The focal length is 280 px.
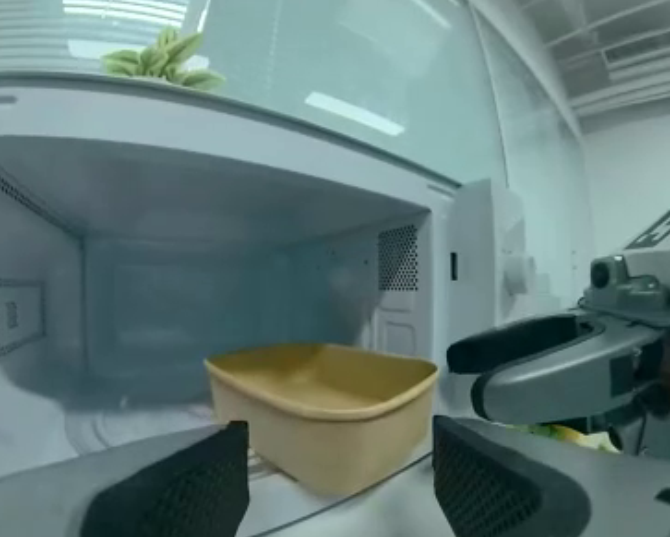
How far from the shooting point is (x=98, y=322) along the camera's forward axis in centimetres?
27.8

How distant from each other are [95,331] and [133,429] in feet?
0.572

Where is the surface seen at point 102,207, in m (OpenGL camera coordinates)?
(-0.175, 0.048, -0.174)

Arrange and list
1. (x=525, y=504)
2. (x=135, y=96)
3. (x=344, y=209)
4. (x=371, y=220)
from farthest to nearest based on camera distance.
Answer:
(x=371, y=220)
(x=344, y=209)
(x=135, y=96)
(x=525, y=504)

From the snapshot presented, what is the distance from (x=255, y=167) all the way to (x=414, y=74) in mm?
779

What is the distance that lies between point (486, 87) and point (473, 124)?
0.295 meters

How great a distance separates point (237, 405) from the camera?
0.153 metres

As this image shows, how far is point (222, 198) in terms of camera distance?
17.9 cm

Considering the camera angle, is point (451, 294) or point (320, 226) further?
point (320, 226)

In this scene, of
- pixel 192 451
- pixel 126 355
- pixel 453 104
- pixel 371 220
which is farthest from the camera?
pixel 453 104

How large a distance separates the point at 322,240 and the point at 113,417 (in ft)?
0.924

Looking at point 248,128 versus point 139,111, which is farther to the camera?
point 248,128

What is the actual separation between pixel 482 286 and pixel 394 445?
150mm

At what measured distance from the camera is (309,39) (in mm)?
507

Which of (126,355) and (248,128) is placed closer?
(248,128)

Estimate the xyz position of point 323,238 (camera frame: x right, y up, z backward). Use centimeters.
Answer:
(-1.3, 3.5, -33.2)

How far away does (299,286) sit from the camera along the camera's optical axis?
0.385 m

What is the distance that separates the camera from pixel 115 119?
0.095 m

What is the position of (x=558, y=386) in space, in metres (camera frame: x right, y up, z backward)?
(0.102, -0.053, -0.101)

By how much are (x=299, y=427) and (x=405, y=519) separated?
11.9cm

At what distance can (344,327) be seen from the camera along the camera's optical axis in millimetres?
297

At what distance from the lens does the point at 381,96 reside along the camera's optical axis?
60.5 centimetres

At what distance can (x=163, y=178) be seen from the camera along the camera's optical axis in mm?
137
